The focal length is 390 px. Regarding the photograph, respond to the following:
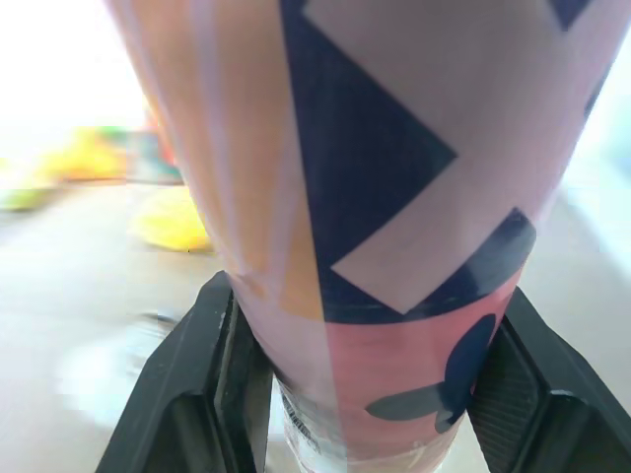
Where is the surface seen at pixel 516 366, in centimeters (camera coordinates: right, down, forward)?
(3.2, 2.1, 6.2)

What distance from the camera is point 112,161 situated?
1.518 ft

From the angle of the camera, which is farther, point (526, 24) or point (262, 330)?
point (262, 330)

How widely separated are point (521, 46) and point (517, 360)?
1.82 inches

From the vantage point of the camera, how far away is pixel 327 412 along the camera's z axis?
0.216 feet

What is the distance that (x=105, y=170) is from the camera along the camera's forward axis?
45.6 cm

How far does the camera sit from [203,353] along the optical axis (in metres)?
0.06

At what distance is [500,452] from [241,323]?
0.05 m

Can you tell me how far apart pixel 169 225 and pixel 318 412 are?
276 mm

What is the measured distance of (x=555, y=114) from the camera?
0.162ft

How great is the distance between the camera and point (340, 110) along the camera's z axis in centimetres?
4.5

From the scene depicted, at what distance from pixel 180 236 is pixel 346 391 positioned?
28.5cm

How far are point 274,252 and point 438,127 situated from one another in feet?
0.10

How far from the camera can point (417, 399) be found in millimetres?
62

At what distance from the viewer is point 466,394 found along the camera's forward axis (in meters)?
0.07

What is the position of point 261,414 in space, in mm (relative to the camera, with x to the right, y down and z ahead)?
(-10, 32, 69)

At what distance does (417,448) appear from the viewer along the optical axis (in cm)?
7.4

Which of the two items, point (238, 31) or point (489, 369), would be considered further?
point (489, 369)

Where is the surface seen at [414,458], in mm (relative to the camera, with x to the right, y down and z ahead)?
(20, 44, 77)
